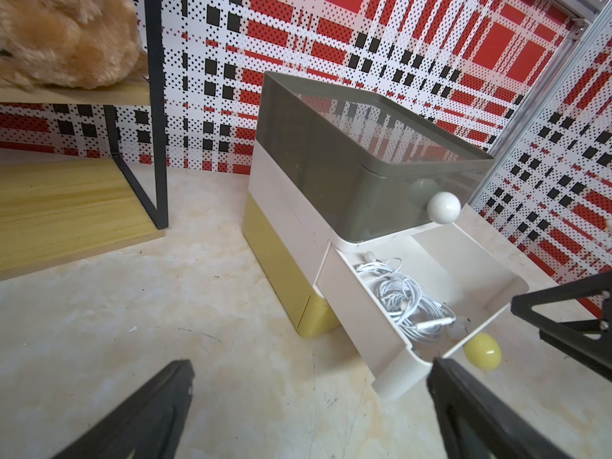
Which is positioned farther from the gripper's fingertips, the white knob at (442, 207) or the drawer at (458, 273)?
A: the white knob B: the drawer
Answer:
B: the drawer
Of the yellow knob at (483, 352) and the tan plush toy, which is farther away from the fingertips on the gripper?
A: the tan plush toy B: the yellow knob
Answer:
A: the tan plush toy
